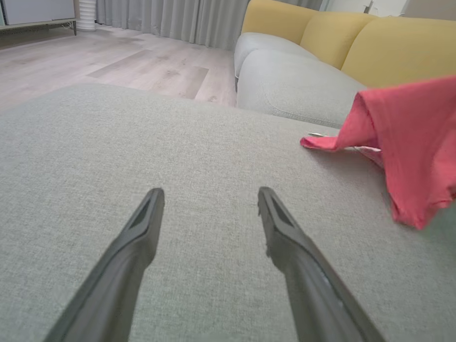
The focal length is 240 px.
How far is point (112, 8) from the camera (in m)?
3.231
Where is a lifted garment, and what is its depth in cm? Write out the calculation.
Position in the image: (426, 136)
Opposite edges: (386, 88), (444, 207)
Size in the image = √((444 - 386)² + (207 - 88)²) = 132 px
Actual size ≈ 13.5 cm
Distance = focal length × actual size / size in the image = 240 × 13.5 / 132 = 24.5 cm
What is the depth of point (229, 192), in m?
0.243
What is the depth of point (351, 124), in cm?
28.2
